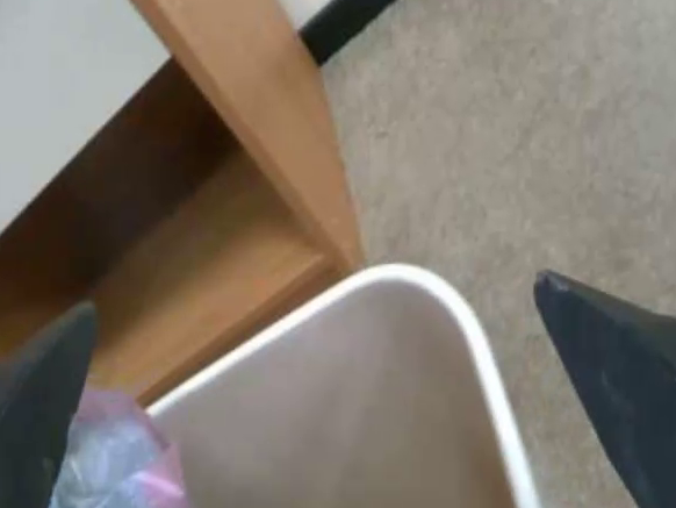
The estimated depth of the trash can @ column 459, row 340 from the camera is 21 centimeters.
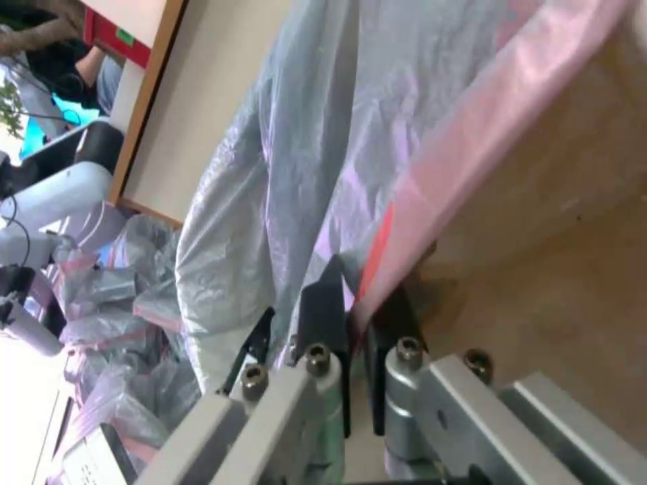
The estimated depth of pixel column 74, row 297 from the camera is 95 centimeters.
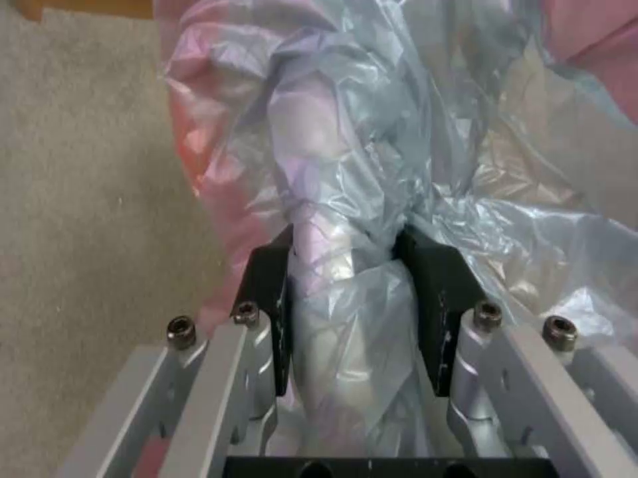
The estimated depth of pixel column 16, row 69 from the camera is 34 centimeters.
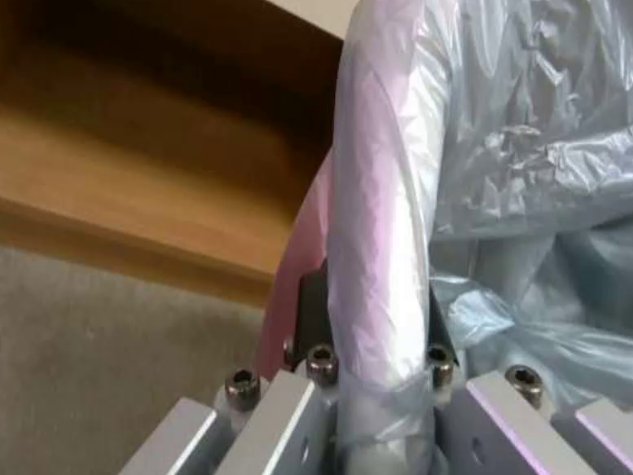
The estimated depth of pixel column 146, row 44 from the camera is 54 centimeters.
